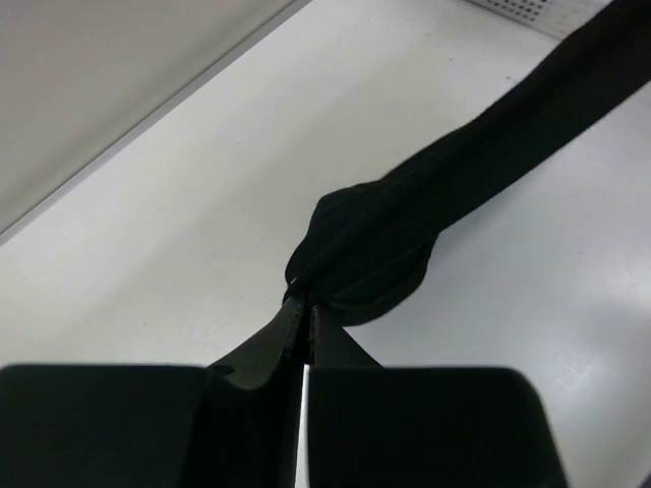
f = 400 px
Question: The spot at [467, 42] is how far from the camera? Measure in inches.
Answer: 21.8

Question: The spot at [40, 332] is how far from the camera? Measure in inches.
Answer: 18.7

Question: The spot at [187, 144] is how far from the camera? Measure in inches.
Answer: 20.9

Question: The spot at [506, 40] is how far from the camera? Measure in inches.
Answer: 21.8

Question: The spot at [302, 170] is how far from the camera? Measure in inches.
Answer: 20.3

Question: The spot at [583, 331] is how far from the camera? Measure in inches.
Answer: 17.7

